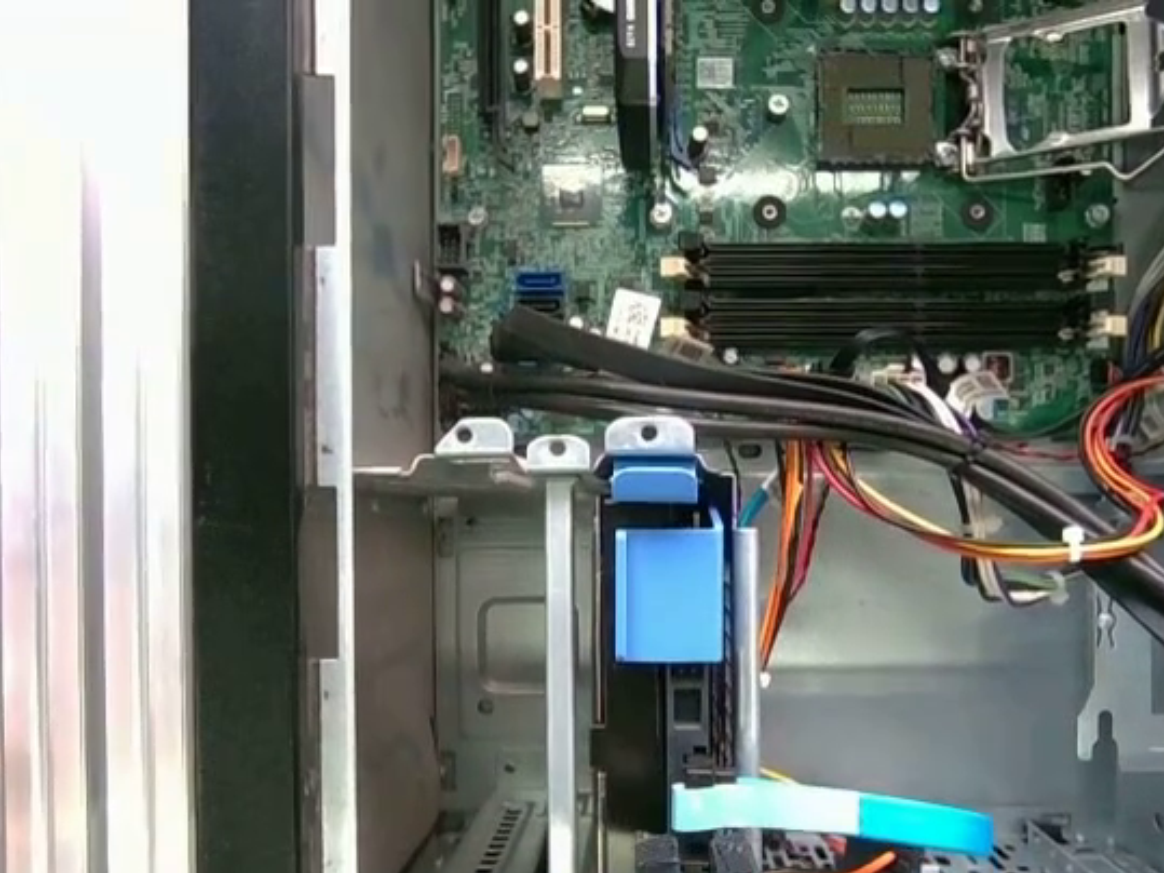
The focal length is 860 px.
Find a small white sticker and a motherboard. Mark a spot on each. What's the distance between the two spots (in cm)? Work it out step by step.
Small white sticker: at (635, 312), depth ≈ 23.8 cm
Motherboard: at (718, 173), depth ≈ 30.6 cm
Offset across the image ≈ 7.3 cm
Depth offset = 30.6 − 23.8 = 6.8 cm
Straight-line distance = √(offset across the image² + depth offset²) = √(7.3² + 6.8²) = 10.0 cm
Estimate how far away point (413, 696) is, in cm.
28.4
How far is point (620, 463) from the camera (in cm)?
16.9
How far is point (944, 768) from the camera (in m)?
0.325
